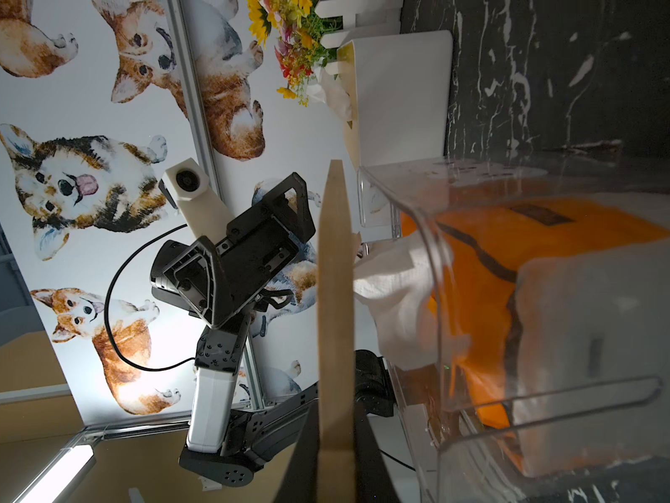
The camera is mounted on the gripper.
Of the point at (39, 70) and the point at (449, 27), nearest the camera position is the point at (449, 27).
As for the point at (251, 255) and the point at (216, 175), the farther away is the point at (216, 175).
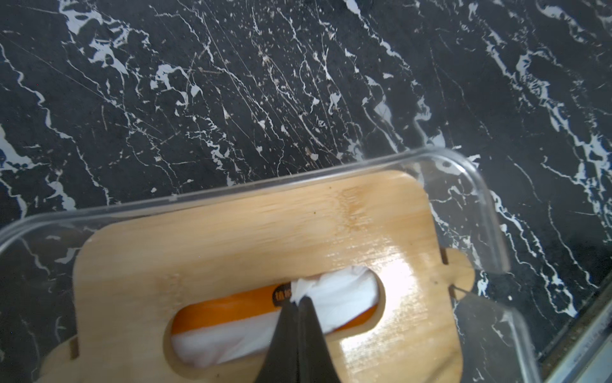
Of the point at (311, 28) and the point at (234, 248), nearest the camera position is the point at (234, 248).
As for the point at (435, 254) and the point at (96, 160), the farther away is the point at (96, 160).
